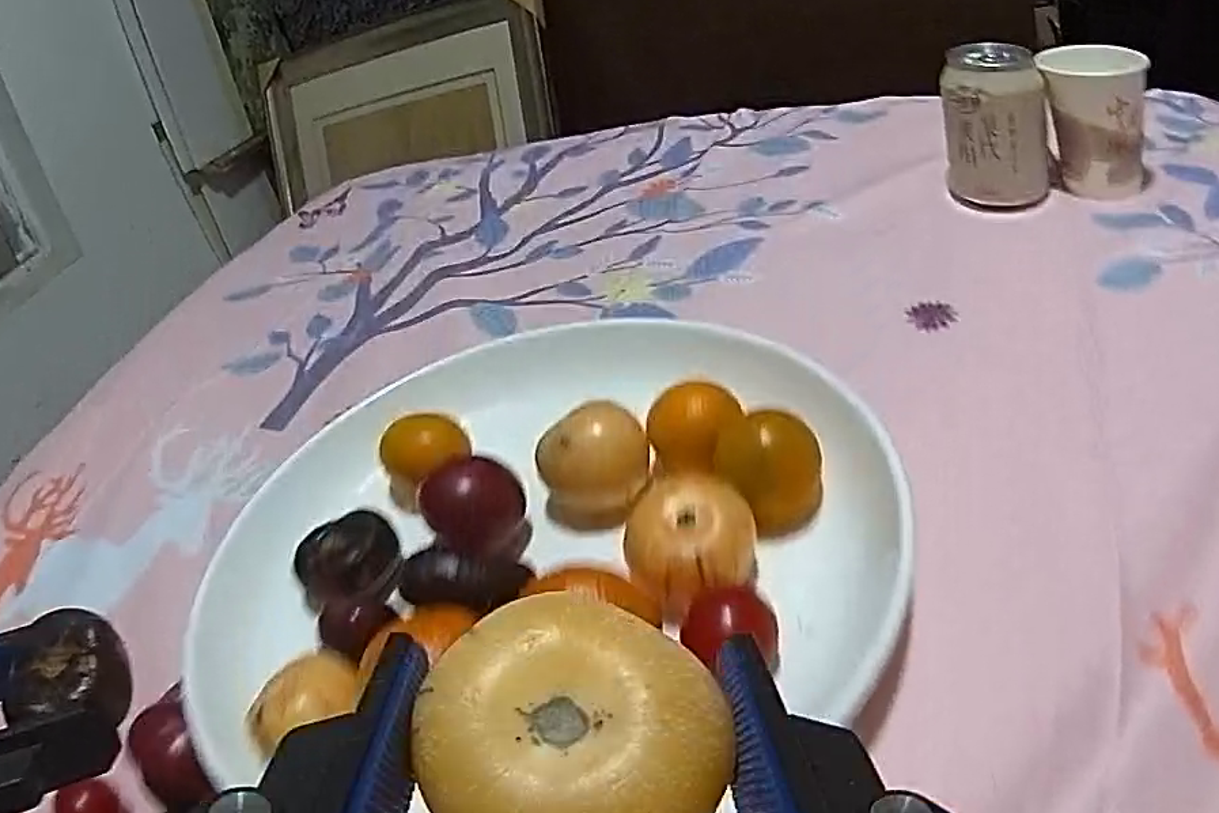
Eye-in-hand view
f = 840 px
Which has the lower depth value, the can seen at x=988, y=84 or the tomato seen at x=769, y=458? the tomato
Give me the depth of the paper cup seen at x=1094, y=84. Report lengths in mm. 372 millimeters
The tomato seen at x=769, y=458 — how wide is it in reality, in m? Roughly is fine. 0.03 meters
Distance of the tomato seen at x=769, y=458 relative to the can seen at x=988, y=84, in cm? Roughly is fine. 29 centimeters
